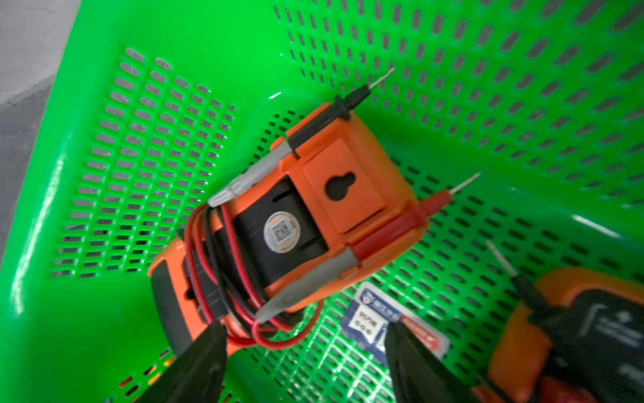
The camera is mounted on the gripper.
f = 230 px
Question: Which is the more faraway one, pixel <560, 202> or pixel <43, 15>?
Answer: pixel <43, 15>

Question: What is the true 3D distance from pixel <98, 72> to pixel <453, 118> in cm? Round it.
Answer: 19 centimetres

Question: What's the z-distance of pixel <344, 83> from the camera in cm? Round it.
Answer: 14 centimetres

